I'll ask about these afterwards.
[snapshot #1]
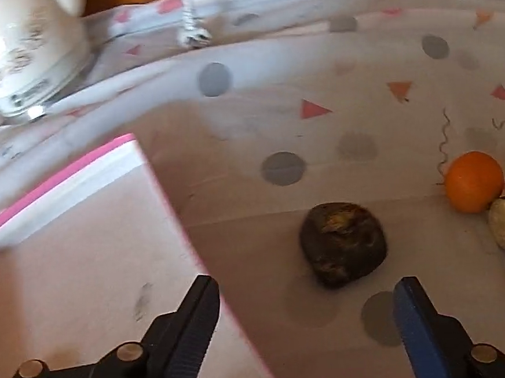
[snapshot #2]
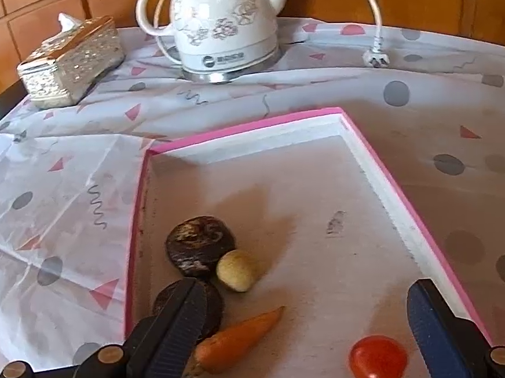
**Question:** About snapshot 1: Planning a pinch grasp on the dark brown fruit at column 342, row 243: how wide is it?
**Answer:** 4.4 cm

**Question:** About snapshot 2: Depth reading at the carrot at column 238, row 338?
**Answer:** 18.0 cm

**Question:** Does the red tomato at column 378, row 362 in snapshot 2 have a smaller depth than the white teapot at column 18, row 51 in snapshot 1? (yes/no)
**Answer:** Yes

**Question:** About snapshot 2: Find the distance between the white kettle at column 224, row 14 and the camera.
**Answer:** 39.8 cm

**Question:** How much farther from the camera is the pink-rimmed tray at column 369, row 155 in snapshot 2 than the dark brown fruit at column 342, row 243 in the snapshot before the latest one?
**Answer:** 9.7 cm

